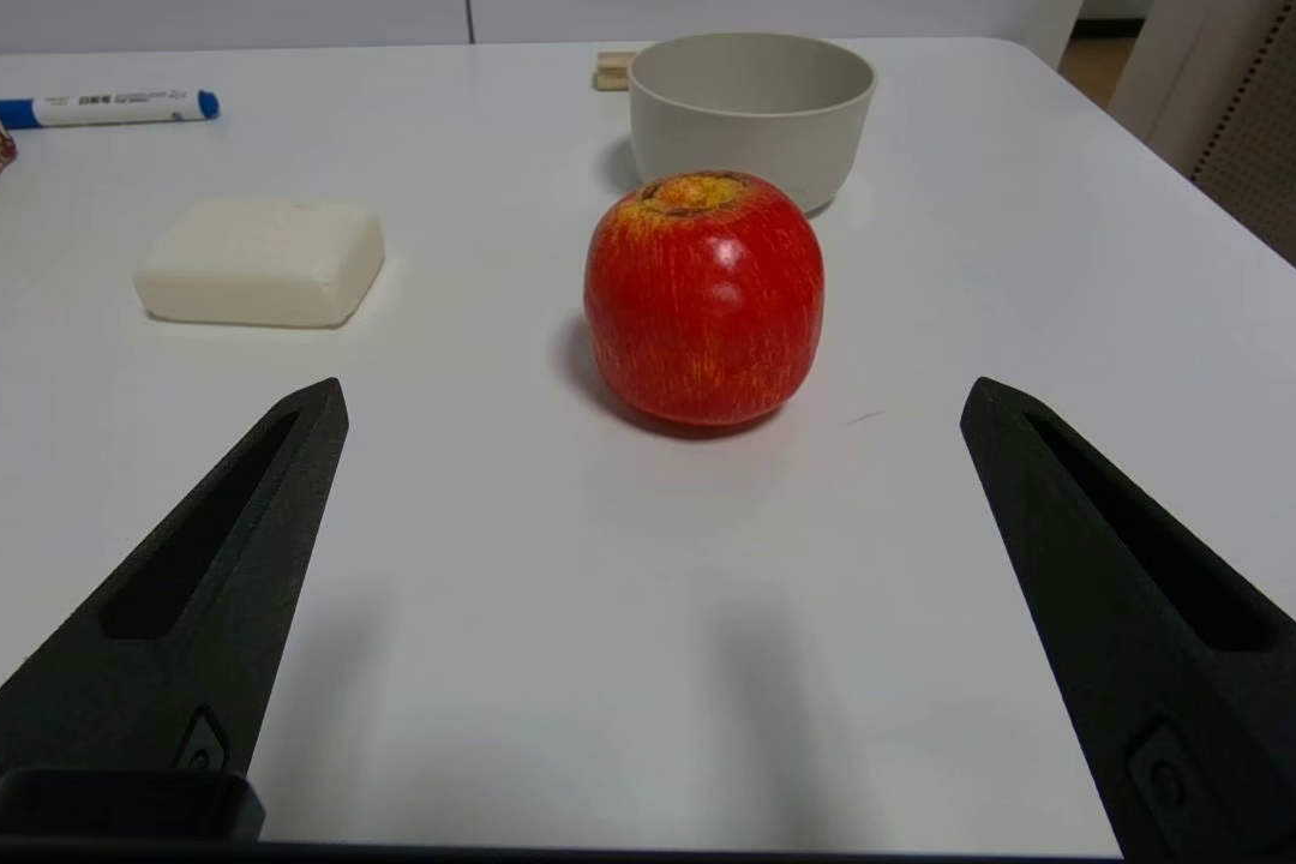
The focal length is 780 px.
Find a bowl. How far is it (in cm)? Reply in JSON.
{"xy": [767, 88], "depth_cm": 41.3}
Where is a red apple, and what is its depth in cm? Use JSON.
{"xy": [703, 277], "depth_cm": 22.1}
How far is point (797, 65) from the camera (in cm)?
39.8
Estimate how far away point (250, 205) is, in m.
0.332
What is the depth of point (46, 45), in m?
0.591
